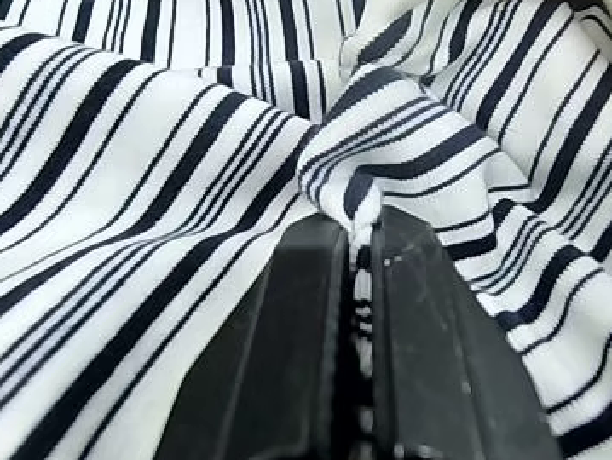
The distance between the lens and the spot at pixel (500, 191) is 0.10 m.
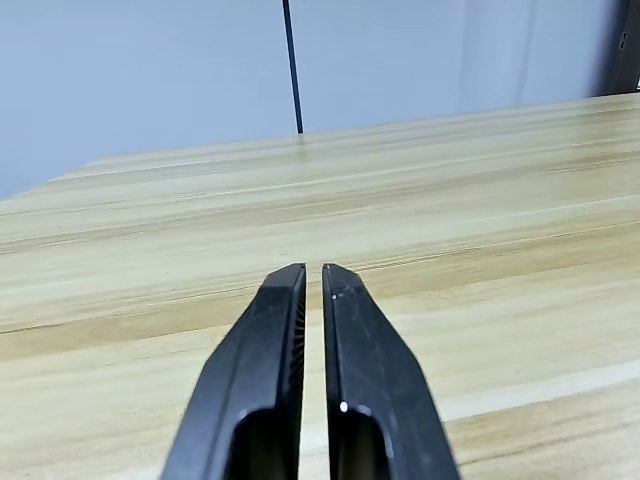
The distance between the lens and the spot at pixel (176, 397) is 0.15 m.
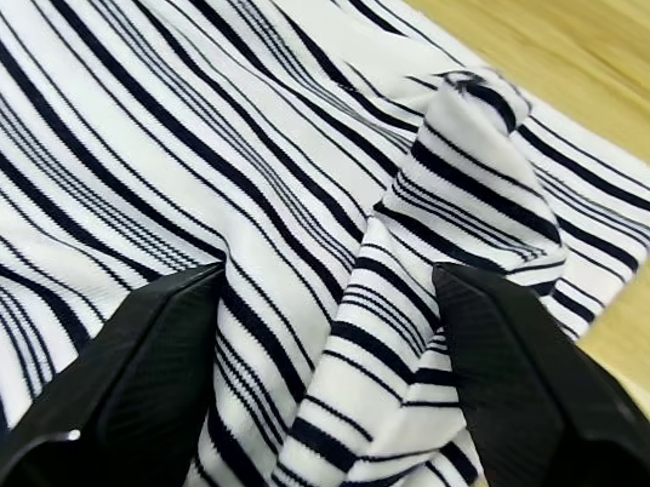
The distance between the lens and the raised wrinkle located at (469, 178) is 0.10 m.
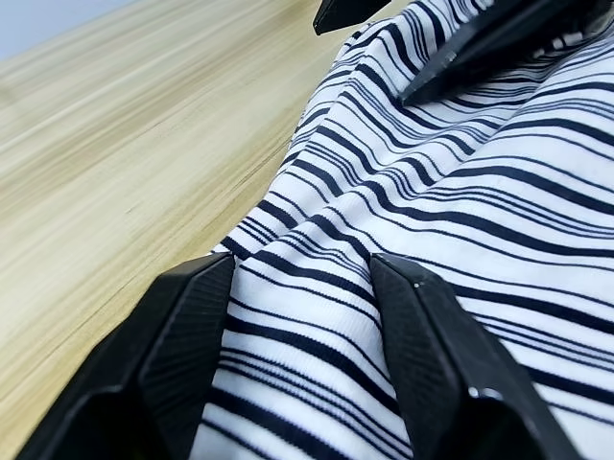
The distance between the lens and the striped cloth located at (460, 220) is 0.10 m.
